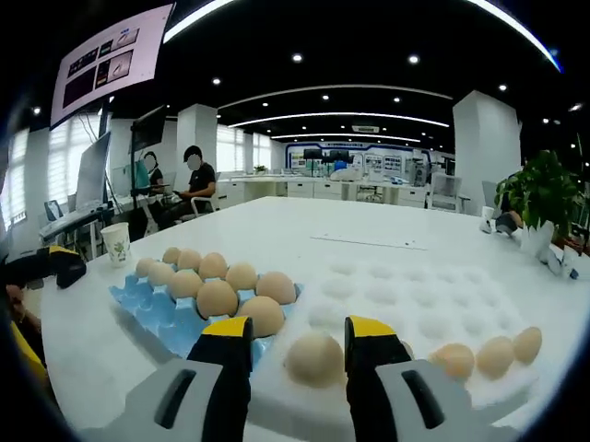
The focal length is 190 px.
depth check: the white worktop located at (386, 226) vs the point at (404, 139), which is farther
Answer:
The point at (404, 139)
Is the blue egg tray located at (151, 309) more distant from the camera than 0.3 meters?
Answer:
No
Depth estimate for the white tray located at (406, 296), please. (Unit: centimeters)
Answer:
About 18.5 centimeters
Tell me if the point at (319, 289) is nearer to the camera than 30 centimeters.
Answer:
Yes
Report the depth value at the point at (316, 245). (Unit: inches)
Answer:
About 16.6 inches
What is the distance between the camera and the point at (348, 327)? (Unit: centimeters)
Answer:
About 9.2 centimeters
